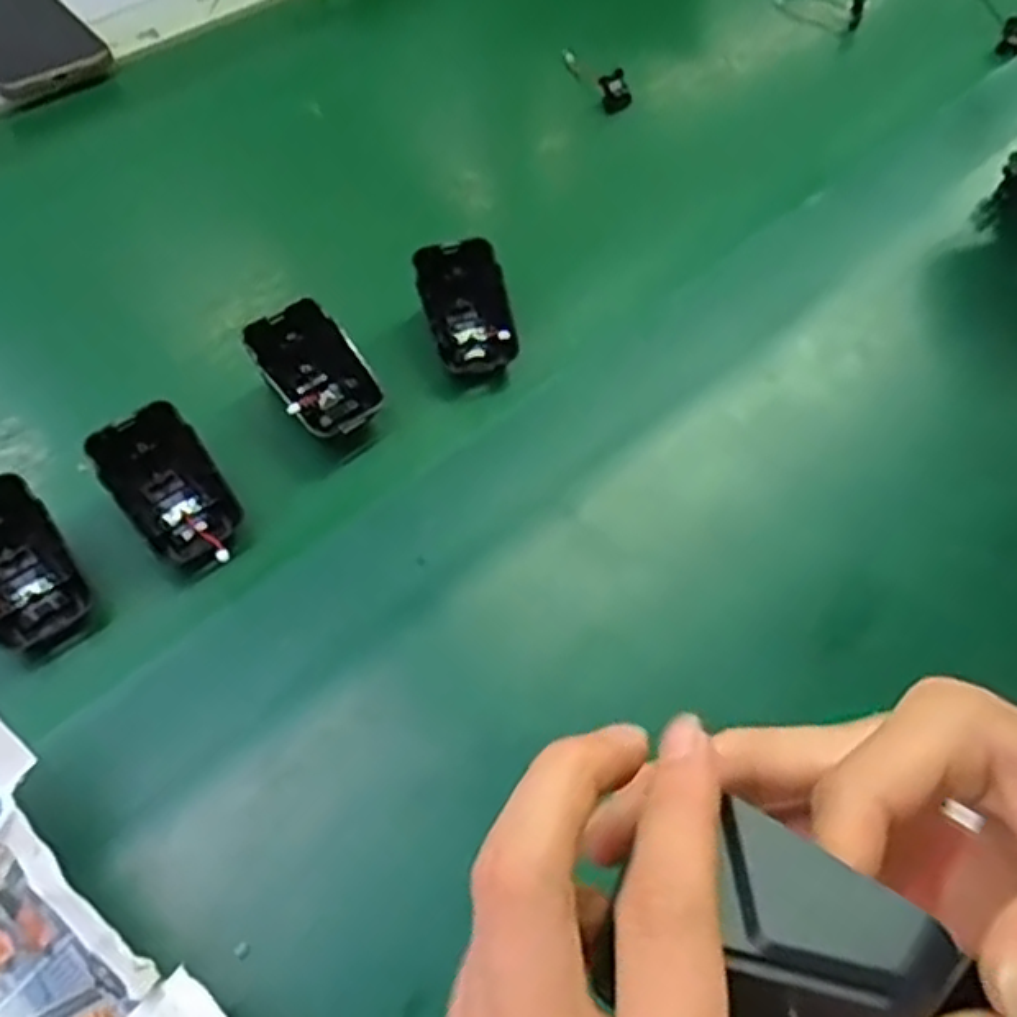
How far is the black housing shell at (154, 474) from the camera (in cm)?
42.6
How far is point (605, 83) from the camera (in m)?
0.626
